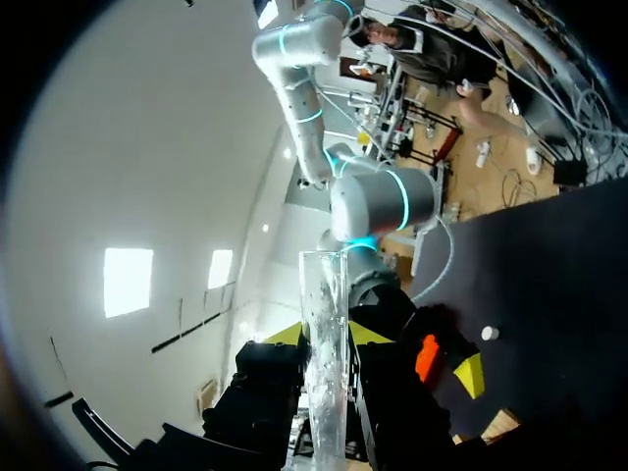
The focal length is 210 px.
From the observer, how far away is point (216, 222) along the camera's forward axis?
2.609 meters

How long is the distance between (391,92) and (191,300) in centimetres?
400.6

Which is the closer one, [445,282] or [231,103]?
[445,282]

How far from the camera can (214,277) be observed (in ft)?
9.170

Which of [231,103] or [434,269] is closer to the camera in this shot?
[434,269]

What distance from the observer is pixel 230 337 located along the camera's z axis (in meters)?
3.590

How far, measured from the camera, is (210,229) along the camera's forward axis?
2.494 m

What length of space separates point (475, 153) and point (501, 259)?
170.6 centimetres

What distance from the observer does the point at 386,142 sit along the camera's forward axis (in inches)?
80.74

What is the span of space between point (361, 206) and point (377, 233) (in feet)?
0.182

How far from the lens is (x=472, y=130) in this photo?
1.376 metres

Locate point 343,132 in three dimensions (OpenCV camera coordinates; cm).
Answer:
(56.7, -327.0, 539.2)

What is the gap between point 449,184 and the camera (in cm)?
180.7

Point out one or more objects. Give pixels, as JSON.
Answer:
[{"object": "tube", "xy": [324, 373]}]

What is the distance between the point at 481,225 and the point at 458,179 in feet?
5.619

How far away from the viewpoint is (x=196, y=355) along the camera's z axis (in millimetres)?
2495

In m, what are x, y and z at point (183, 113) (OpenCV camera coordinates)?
(-1.330, -1.249, 1.321)
